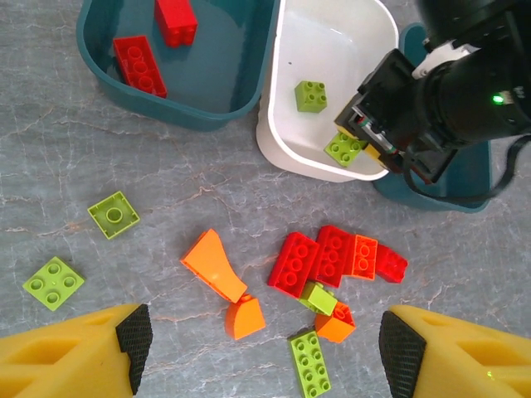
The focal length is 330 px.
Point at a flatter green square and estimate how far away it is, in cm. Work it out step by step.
Location: (56, 281)
Edge pixels: (39, 269), (67, 297)
Apparent span = sqrt((67 - 39)^2 + (297 - 269)^2) = 40 px
Physical span: about 3.1 cm
Depth = focal length * physical span / apparent span = 330 * 3.1 / 40 = 25.6 cm
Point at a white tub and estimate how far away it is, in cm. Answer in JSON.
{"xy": [330, 41], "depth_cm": 44.6}
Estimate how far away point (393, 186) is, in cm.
39.3
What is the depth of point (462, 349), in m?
0.067
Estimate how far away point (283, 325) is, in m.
0.349
